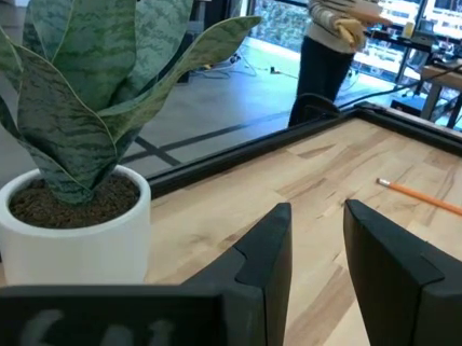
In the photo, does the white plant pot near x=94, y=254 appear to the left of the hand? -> yes
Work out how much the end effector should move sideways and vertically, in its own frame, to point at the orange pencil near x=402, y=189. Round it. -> Go 16cm right and 16cm down.
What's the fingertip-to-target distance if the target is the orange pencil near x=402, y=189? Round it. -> Around 43cm to the orange pencil near x=402, y=189.
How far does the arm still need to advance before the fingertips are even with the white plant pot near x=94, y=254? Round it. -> 9cm in the pointing direction.
